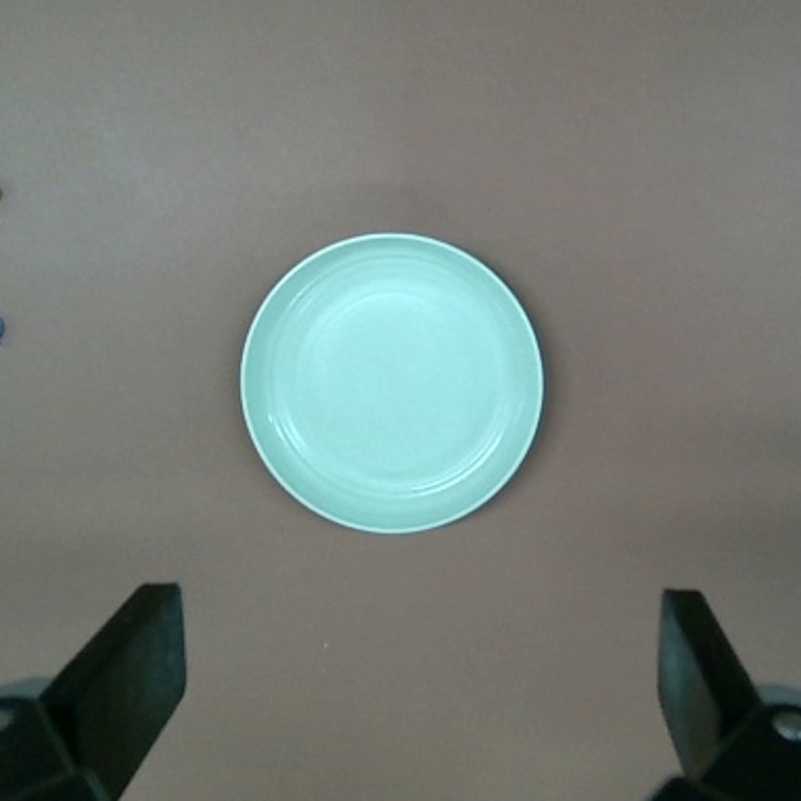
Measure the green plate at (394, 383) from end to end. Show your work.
Actual span ≈ 20.1 cm
Endpoints: (241, 384), (544, 384)
Apparent span = 544 - 241 = 303 px
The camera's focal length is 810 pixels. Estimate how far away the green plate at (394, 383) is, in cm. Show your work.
Distance = focal length · actual span / apparent span = 810 · 20.1 / 303 = 53.7 cm
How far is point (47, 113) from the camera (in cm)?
55.1
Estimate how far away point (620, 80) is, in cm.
54.2
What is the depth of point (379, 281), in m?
0.546
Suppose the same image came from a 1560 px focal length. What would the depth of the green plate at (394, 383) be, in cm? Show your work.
Distance = focal length · actual span / apparent span = 1560 · 20.1 / 303 = 103.5 cm
